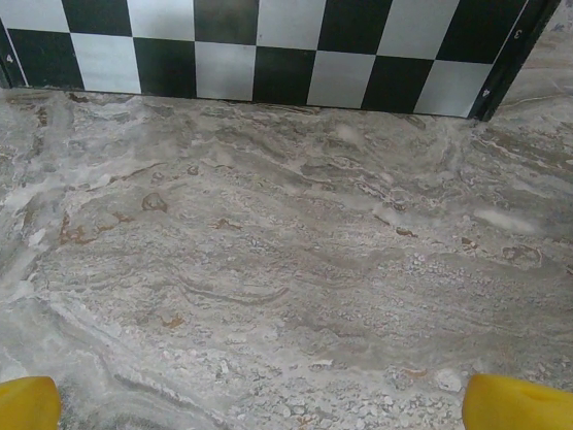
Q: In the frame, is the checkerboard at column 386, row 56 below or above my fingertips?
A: above
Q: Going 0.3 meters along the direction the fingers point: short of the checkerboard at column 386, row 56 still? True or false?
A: false
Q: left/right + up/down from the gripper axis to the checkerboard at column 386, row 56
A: 84 millimeters to the right and 72 millimeters up
